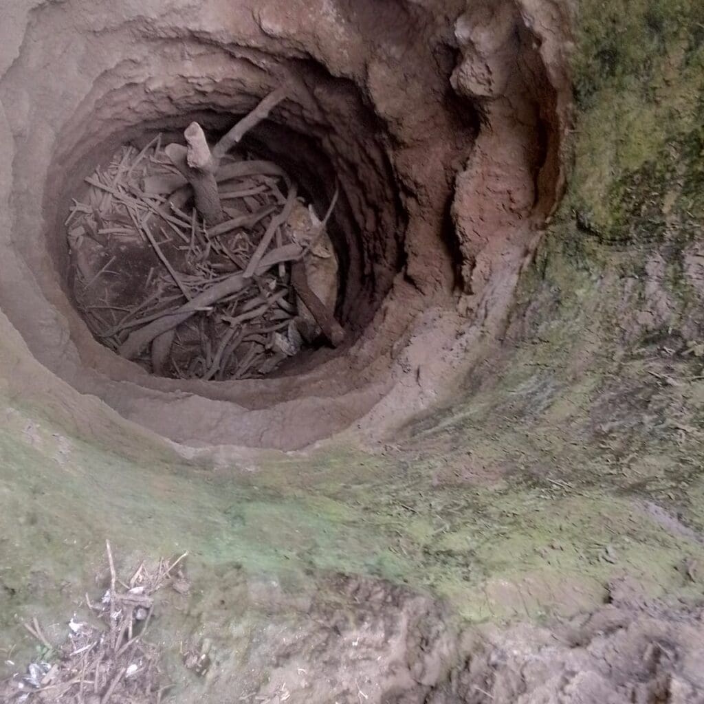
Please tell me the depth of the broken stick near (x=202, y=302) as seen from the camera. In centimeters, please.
The camera is 298.0 cm from the broken stick near (x=202, y=302).
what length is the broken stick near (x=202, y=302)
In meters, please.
About 0.700 m.
